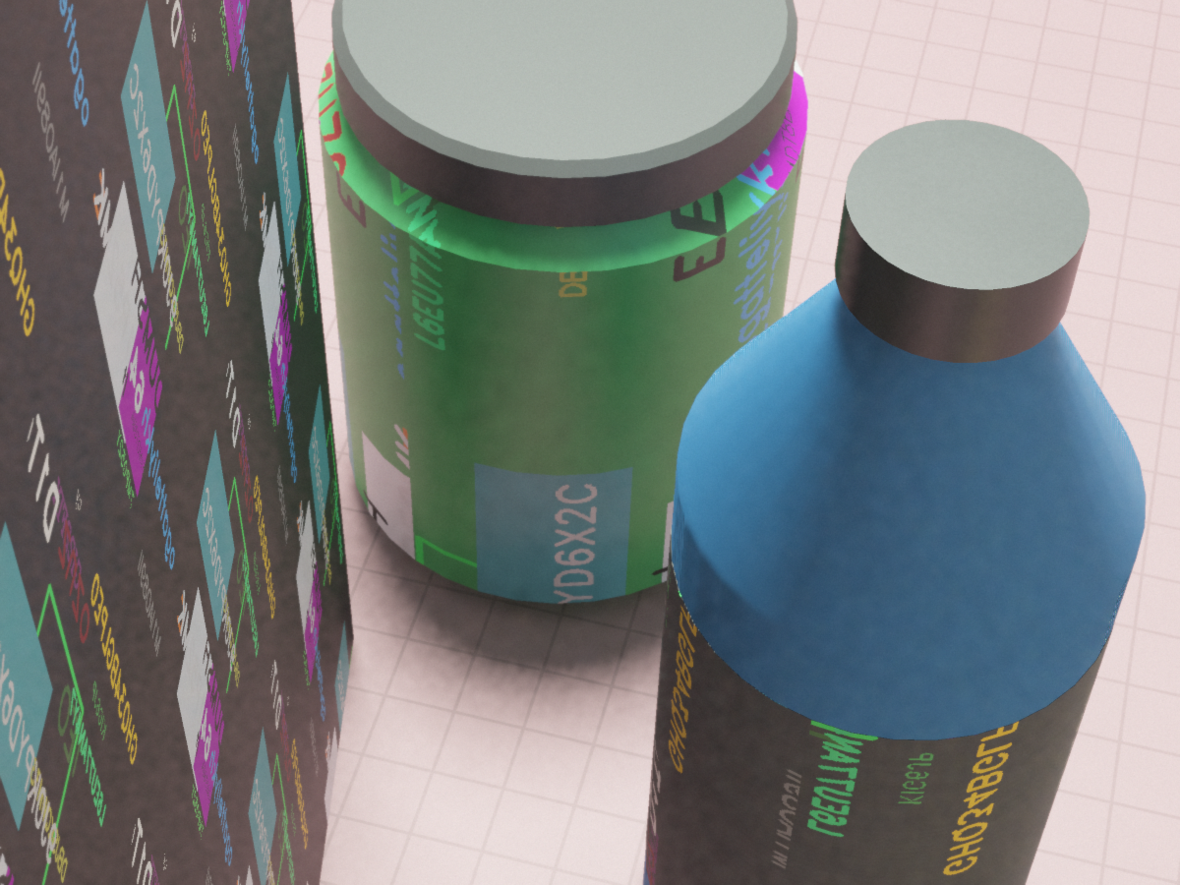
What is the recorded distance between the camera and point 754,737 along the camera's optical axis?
0.33m

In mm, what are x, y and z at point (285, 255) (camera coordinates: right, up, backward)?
(-44, 27, -332)

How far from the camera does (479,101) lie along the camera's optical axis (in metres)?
0.37

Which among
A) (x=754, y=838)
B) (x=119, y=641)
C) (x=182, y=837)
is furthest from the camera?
(x=754, y=838)

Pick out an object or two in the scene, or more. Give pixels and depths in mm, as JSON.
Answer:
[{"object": "bottle", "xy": [896, 544], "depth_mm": 293}]

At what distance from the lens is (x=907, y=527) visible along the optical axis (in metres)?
0.29

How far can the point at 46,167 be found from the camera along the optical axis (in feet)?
0.64

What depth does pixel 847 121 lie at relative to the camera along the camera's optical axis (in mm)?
548

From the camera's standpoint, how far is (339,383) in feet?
1.61

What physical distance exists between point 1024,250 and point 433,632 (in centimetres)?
20.3

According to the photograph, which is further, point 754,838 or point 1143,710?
point 1143,710

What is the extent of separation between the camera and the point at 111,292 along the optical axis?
222 mm

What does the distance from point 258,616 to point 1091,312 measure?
250 mm

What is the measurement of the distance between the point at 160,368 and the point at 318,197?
285 mm

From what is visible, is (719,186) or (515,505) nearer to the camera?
(719,186)

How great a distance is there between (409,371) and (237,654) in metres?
0.11

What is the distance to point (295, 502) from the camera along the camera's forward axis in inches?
14.00

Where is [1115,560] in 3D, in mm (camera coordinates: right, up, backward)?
(71, -16, -307)
